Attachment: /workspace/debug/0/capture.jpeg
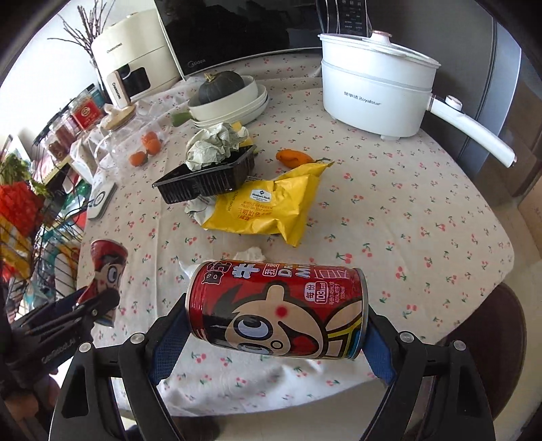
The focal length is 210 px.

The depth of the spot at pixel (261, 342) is 9.0 centimeters.
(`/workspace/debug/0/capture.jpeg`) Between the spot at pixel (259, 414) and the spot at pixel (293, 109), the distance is 54.7 centimeters.
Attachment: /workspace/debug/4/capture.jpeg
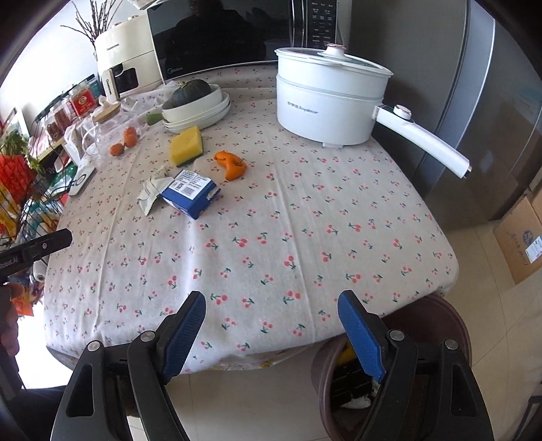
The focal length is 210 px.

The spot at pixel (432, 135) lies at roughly 25.3 centimeters from the camera.
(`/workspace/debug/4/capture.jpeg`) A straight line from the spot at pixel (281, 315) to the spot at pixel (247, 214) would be 14.1 centimeters long.
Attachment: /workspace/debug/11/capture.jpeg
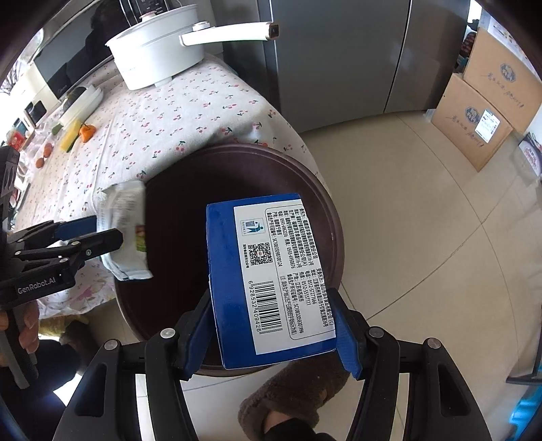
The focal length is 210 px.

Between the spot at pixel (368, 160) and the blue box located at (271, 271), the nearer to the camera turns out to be the blue box located at (271, 271).
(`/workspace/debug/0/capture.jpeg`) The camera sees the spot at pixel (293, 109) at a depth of 39.3 centimeters.
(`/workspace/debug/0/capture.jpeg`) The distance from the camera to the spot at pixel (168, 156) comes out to 37.7 centimeters.
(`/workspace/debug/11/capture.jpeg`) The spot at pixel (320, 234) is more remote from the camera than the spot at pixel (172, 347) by 15.1 centimeters.
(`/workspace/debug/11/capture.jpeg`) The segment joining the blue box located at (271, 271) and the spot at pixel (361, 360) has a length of 5.8 centimeters.
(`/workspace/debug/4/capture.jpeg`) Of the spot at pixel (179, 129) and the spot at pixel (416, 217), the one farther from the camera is the spot at pixel (179, 129).
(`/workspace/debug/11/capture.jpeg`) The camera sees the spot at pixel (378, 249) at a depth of 46.2 centimeters.
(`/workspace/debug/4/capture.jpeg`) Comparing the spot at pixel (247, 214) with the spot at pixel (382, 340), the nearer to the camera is the spot at pixel (382, 340).
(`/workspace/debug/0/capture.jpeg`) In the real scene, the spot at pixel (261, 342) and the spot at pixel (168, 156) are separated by 42.1 centimeters, point to point.
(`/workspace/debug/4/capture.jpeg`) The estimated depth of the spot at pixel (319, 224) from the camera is 27.0 centimeters.
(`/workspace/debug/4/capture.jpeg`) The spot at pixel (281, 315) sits 20.4 centimeters from the camera.
